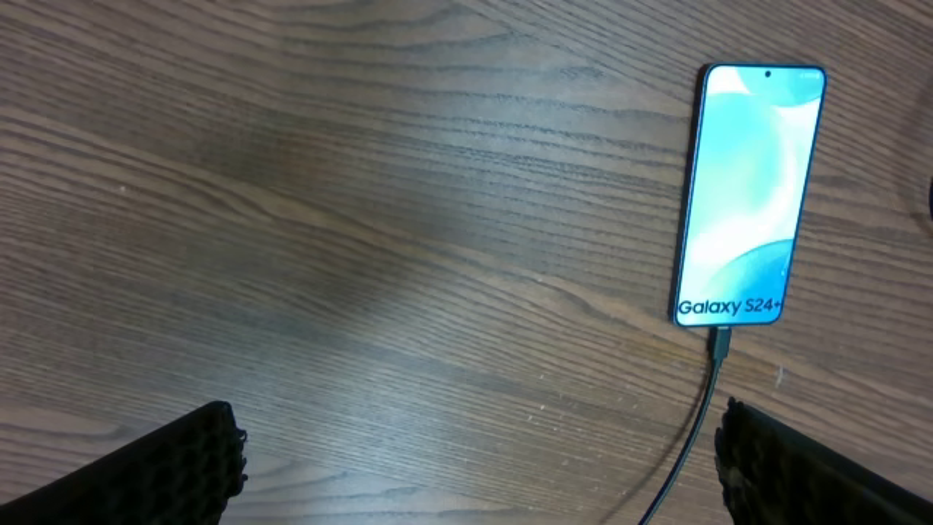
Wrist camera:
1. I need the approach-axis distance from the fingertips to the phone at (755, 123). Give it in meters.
0.210m
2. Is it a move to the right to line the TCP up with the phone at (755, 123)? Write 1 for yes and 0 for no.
1
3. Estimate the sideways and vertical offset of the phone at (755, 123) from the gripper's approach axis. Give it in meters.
right 0.167m; up 0.025m
